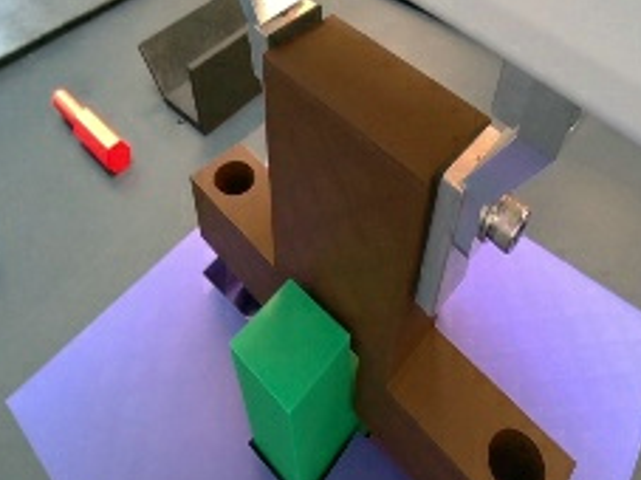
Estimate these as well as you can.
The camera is 0.232 m above the work surface.
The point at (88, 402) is 0.054 m above the work surface.
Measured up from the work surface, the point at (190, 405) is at 0.054 m.
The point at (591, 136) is 0.000 m above the work surface.
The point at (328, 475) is 0.054 m above the work surface.
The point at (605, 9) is 0.205 m above the work surface.
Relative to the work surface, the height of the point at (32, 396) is 0.054 m.
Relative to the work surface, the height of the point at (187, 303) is 0.053 m.
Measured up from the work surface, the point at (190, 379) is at 0.053 m.
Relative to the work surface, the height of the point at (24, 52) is 0.000 m.
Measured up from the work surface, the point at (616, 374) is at 0.053 m.
